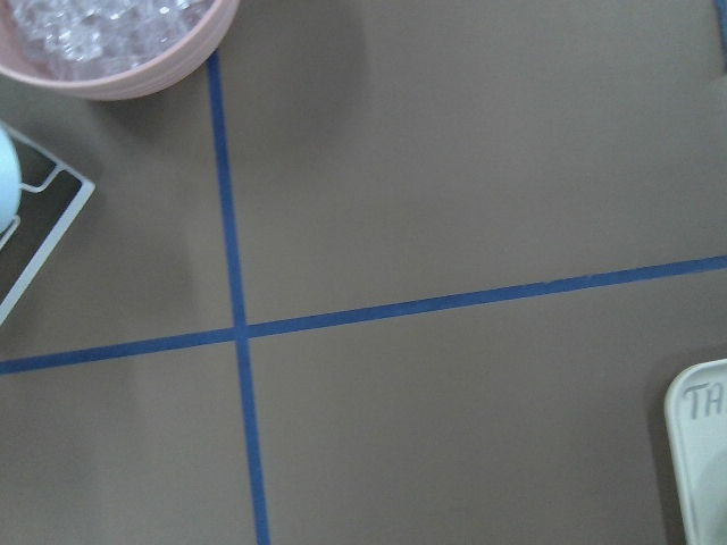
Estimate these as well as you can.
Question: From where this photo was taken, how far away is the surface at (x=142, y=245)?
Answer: approximately 15.7 inches

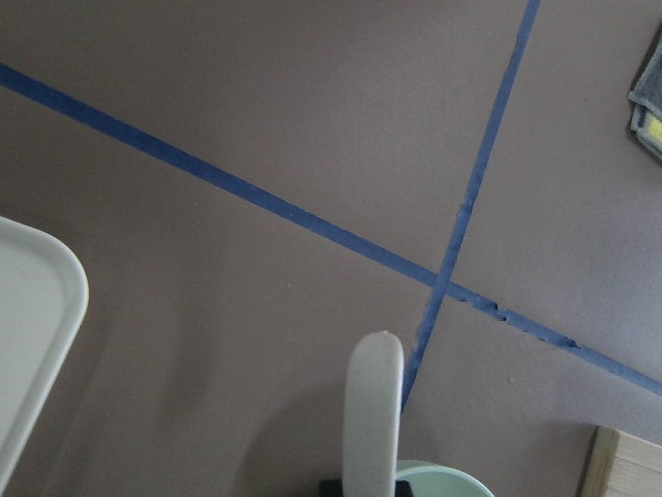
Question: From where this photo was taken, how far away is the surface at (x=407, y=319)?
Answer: approximately 12.4 inches

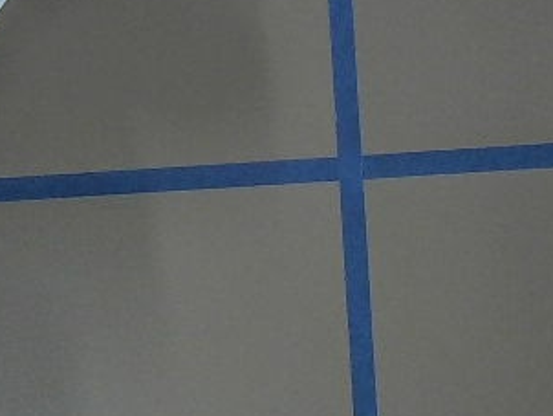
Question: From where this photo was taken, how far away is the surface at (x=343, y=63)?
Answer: approximately 13.6 inches

